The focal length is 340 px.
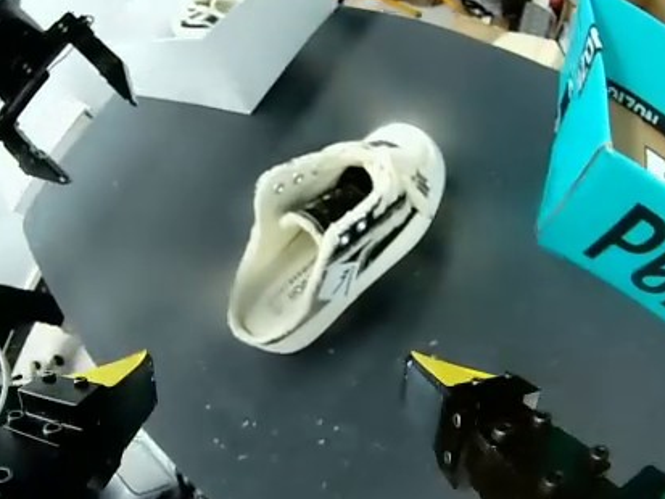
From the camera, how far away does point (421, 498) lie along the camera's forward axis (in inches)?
9.34

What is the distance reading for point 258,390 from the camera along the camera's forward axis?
0.985 ft

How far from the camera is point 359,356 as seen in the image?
0.970ft

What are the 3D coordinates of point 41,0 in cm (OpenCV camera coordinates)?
(-109.5, -99.9, 67.6)

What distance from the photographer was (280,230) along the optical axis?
11.44 inches

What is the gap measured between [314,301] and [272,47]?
36.0cm

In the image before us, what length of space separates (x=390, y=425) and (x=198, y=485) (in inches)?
8.11

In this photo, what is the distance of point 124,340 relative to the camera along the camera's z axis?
34.7 centimetres

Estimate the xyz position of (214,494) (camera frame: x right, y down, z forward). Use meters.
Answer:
(-0.109, 0.254, 0.266)

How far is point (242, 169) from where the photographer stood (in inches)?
15.67

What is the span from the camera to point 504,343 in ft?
0.893

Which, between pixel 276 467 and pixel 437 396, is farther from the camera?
pixel 276 467

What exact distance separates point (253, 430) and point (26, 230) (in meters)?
0.612

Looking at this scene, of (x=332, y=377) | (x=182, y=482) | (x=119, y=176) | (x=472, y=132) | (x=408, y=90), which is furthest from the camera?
(x=182, y=482)

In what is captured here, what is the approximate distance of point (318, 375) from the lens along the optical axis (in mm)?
296

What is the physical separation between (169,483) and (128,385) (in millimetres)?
1096

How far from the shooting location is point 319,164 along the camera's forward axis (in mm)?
275

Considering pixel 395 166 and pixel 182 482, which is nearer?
pixel 395 166

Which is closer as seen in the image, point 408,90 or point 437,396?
point 437,396

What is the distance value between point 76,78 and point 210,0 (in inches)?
43.04

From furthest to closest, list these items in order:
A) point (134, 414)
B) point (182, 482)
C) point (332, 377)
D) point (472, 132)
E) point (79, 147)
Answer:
point (182, 482), point (79, 147), point (472, 132), point (332, 377), point (134, 414)

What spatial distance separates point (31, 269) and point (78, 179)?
1300 mm

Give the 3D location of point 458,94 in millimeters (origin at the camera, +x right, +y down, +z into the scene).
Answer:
(164, -191, 376)
